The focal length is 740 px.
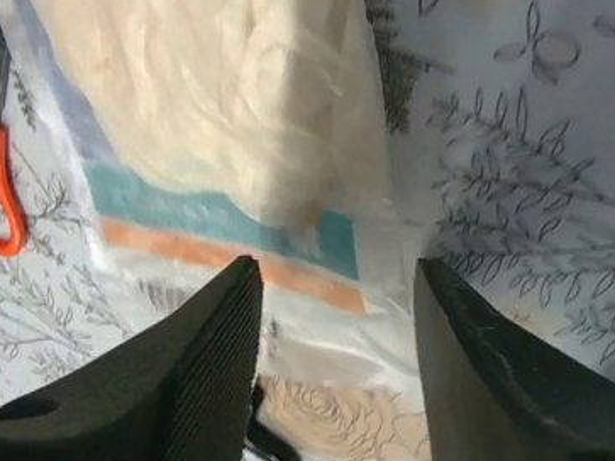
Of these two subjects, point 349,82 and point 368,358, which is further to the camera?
point 368,358

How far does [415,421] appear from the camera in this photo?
0.178 metres

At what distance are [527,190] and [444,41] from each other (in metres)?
0.031

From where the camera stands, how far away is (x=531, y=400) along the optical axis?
76 millimetres

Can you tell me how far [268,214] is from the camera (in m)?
0.147

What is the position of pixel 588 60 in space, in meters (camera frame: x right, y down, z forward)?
(0.045, -0.027, 0.113)

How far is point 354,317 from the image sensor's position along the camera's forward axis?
16.1 centimetres

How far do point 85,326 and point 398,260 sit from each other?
0.113 metres

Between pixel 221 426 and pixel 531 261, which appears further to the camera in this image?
pixel 531 261

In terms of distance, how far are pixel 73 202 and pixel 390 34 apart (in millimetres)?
104

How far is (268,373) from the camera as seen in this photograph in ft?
0.633

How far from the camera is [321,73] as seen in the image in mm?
124

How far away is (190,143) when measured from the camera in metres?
0.144

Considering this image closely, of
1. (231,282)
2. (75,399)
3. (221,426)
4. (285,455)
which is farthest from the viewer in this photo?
(285,455)

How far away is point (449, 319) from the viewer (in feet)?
0.345

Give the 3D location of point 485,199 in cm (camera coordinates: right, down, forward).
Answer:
(3.3, -0.6, 13.5)

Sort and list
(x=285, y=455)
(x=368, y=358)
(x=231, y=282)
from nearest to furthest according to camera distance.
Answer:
(x=231, y=282) < (x=368, y=358) < (x=285, y=455)

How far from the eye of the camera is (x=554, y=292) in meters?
0.140

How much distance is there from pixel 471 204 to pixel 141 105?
67 mm

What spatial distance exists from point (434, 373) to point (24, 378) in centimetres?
18.6

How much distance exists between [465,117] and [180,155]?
0.057m

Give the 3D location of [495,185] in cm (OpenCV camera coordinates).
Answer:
(3.5, -0.8, 13.3)

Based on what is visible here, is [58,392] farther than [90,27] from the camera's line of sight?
No
